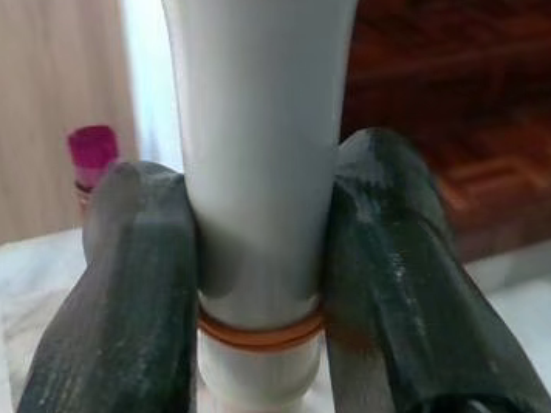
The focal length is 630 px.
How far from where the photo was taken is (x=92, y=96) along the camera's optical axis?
1097mm

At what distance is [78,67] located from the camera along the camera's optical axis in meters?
1.053

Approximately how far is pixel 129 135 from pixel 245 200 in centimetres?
113.5

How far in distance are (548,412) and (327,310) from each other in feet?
0.102

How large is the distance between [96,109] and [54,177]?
163 millimetres

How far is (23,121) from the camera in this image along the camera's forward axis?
3.527ft

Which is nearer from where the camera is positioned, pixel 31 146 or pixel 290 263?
pixel 290 263

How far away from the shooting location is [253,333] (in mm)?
97

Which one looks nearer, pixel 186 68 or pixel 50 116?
pixel 186 68

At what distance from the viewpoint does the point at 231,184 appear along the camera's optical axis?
0.256ft

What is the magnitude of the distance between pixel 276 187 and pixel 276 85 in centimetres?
1.4

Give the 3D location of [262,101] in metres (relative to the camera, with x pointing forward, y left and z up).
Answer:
(0.070, 0.002, 0.012)

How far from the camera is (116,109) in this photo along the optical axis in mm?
1130

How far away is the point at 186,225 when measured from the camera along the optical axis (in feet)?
0.259

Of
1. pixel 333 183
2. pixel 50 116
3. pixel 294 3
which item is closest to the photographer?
pixel 294 3

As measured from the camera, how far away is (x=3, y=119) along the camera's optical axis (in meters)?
1.059

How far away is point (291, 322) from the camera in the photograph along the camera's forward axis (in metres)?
0.096

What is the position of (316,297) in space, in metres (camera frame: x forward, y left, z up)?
(0.095, -0.006, -0.013)

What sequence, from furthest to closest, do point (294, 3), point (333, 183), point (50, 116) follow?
point (50, 116) > point (333, 183) > point (294, 3)

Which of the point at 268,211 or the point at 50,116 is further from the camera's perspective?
the point at 50,116

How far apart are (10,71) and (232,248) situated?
105.2 cm

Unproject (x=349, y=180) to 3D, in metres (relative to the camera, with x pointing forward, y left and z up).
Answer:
(0.089, -0.010, 0.004)

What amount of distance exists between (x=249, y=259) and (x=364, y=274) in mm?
18
